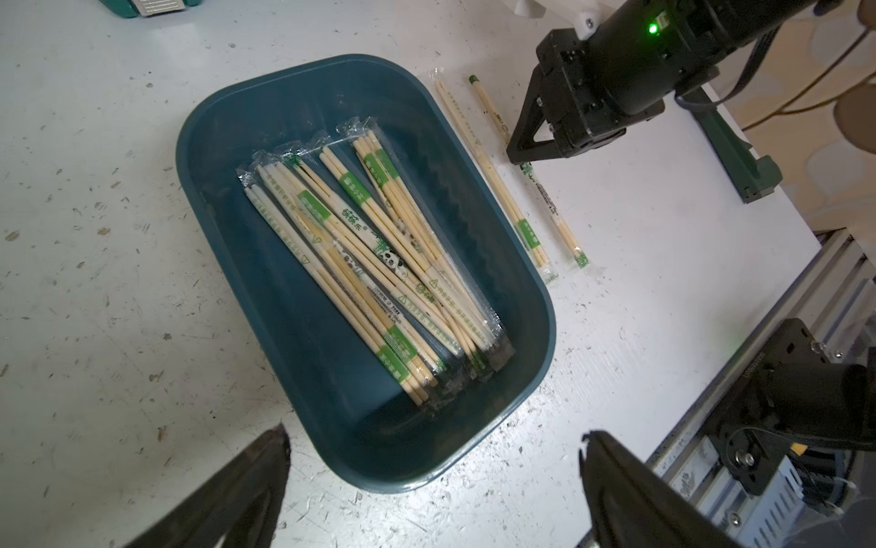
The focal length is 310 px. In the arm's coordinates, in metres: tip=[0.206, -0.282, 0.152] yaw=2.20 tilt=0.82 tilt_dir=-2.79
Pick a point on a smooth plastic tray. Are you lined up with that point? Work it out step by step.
Smooth plastic tray: at (388, 448)
Where the gripper would land if it went straight down: (384, 406)
Gap right in the picture ≈ 0.002 m
Gap up in the picture ≈ -0.023 m
Picture right, in the arm's axes = (cos(yaw), sin(yaw)) = (cos(2.20), sin(2.20)) = (-0.589, 0.808)
Picture up, in the arm's axes = (-sin(yaw), cos(yaw)) = (-0.808, -0.589)
Move = gap right × picture right + gap up × picture up = 0.002 × (-0.589, 0.808) + (-0.023) × (-0.808, -0.589) = (0.017, 0.015) m
Target = tip + move = (0.206, -0.282) + (0.017, 0.015) = (0.223, -0.267) m
Length of the move = √(0.017² + 0.015²) = 0.023 m
Lined up (within 0.02 m)? 0.023 ≥ 0.02, so no
